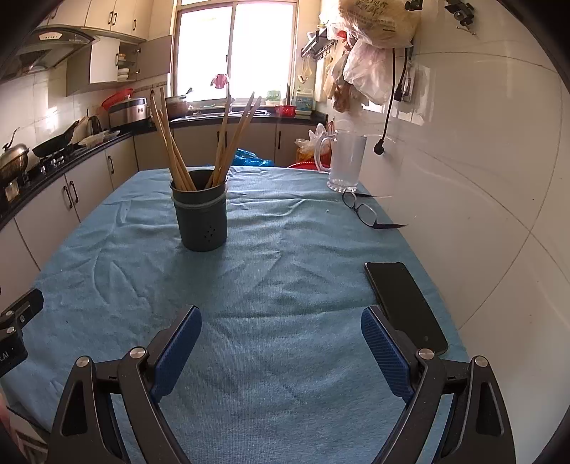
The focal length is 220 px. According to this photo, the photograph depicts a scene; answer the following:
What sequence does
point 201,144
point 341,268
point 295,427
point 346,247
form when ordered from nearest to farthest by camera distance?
1. point 295,427
2. point 341,268
3. point 346,247
4. point 201,144

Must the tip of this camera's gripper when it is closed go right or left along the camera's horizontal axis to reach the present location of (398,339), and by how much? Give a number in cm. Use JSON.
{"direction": "right", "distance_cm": 4.9}

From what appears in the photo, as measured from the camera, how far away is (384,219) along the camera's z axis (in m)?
0.432

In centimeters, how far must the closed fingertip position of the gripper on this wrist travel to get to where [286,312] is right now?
12.0

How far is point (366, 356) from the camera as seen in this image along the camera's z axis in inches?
7.76

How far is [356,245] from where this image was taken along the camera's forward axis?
35.2cm

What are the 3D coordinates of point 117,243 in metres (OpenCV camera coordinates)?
(-0.286, -0.004, 0.304)

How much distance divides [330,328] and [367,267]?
11.7 cm

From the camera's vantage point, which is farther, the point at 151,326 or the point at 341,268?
the point at 341,268

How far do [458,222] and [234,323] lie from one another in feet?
1.545

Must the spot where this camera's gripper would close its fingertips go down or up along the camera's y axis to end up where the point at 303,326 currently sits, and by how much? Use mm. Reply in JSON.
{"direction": "down", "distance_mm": 51}

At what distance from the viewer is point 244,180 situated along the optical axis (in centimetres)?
53.0

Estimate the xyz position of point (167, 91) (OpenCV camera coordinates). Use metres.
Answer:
(-1.054, -1.441, 1.448)

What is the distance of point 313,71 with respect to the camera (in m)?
1.357

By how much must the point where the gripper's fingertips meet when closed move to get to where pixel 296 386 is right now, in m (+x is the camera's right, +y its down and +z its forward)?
(0.013, 0.093, 0.043)

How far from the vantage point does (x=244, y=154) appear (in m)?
0.950

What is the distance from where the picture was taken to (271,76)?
1540mm

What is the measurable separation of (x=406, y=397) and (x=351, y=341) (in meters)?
0.168

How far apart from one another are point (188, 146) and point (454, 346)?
5.501ft

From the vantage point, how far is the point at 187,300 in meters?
0.240

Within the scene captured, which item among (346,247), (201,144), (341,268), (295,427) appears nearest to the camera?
(295,427)

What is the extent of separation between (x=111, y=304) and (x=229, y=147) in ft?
0.854

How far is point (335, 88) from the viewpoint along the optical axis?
33.13 inches

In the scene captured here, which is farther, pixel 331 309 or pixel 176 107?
pixel 176 107

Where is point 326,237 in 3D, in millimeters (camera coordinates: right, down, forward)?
(77, -14, 363)

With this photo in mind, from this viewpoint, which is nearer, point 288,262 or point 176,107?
point 288,262

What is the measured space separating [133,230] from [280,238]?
0.896 feet
